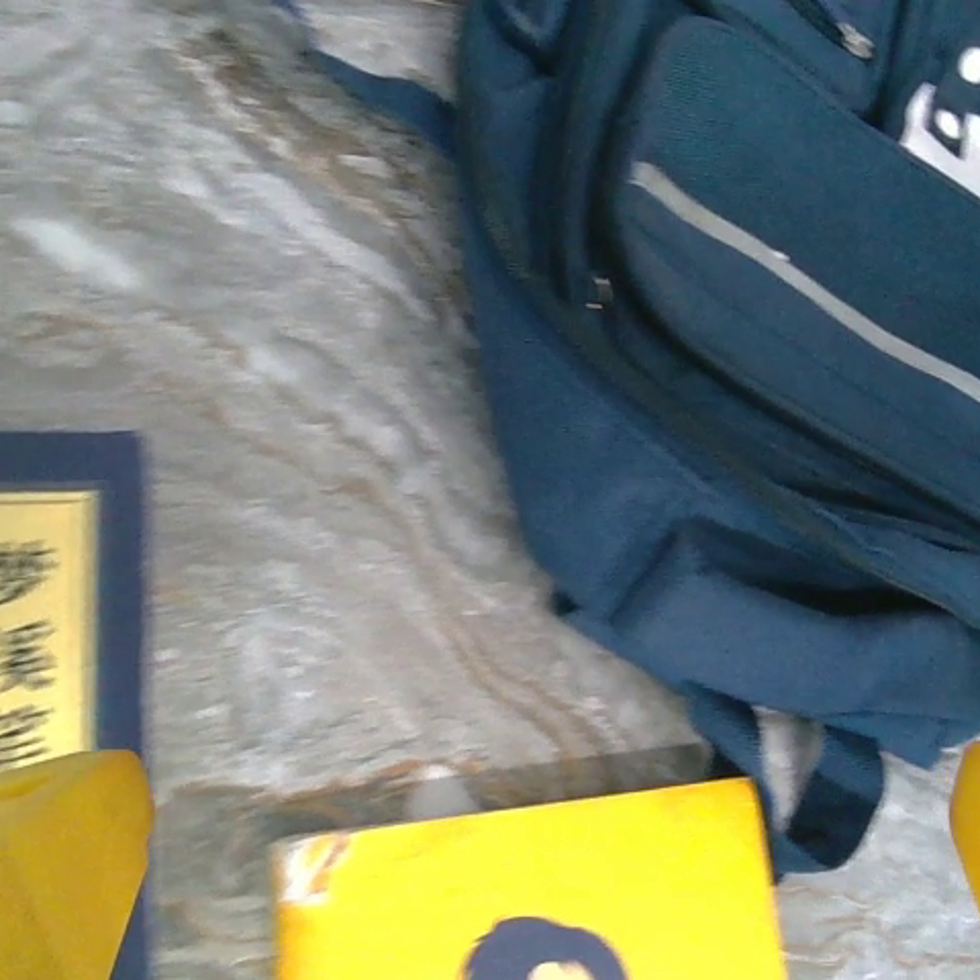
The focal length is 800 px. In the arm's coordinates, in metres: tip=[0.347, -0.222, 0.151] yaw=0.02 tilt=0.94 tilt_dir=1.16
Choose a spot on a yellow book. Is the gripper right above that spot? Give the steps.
Yellow book: at (631, 887)
Where the gripper would land: (286, 797)
Offset right in the image ≈ 0.094 m
Offset up in the image ≈ -0.023 m
Image right, in the arm's axes = (cos(yaw), sin(yaw)) = (cos(0.02), sin(0.02)) = (1.000, 0.020)
Image up, in the arm's axes = (-sin(yaw), cos(yaw)) = (-0.020, 1.000)
Move = offset right × image right + offset up × image up = 0.094 × (1.000, 0.020) + (-0.023) × (-0.020, 1.000) = (0.094, -0.021) m
Goal = tip + move = (0.347, -0.222) + (0.094, -0.021) = (0.441, -0.243) m
Length of the move = √(0.094² + (-0.021)²) = 0.096 m
Lined up (within 0.02 m)? 0.096 ≥ 0.02, so no
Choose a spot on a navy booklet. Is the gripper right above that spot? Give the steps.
Navy booklet: at (5, 531)
Where the gripper would land: (286, 797)
Offset right in the image ≈ -0.072 m
Offset up in the image ≈ 0.055 m
Image right, in the arm's axes = (cos(yaw), sin(yaw)) = (cos(0.02), sin(0.02)) = (1.000, 0.020)
Image up, in the arm's axes = (-sin(yaw), cos(yaw)) = (-0.020, 1.000)
Move = offset right × image right + offset up × image up = -0.072 × (1.000, 0.020) + 0.055 × (-0.020, 1.000) = (-0.073, 0.054) m
Goal = tip + move = (0.347, -0.222) + (-0.073, 0.054) = (0.274, -0.168) m
Length of the move = √((-0.073)² + 0.054²) = 0.091 m
Lined up (within 0.02 m)? 0.091 ≥ 0.02, so no
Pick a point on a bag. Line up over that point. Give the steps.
Bag: at (821, 266)
Where the gripper would land: (286, 797)
Offset right in the image ≈ 0.155 m
Offset up in the image ≈ 0.178 m
Image right, in the arm's axes = (cos(yaw), sin(yaw)) = (cos(0.02), sin(0.02)) = (1.000, 0.020)
Image up, in the arm's axes = (-sin(yaw), cos(yaw)) = (-0.020, 1.000)
Move = offset right × image right + offset up × image up = 0.155 × (1.000, 0.020) + 0.178 × (-0.020, 1.000) = (0.151, 0.181) m
Goal = tip + move = (0.347, -0.222) + (0.151, 0.181) = (0.498, -0.041) m
Length of the move = √(0.151² + 0.181²) = 0.236 m
Lined up before the move (within 0.02 m)? 0.236 ≥ 0.02, so no
